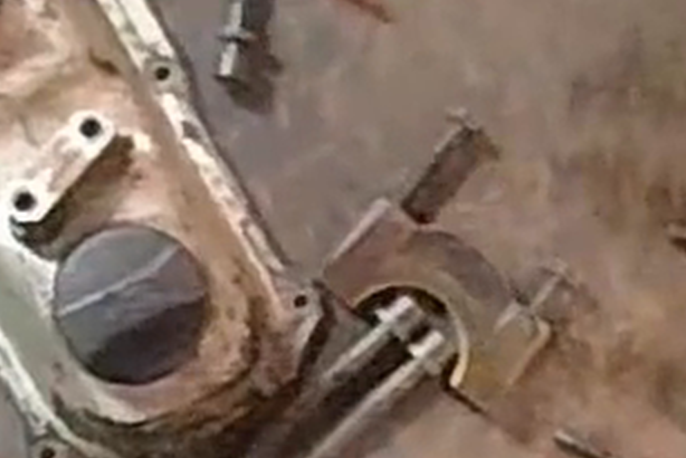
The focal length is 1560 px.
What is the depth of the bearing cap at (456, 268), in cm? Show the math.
Edge pixels: (376, 201), (551, 342)
True size ≈ 10.0 cm
Size in the image = √((551 - 376)² + (342 - 201)²) = 225 px
Depth = focal length × true size / size in the image = 1560 × 10.0 / 225 = 69.3 cm
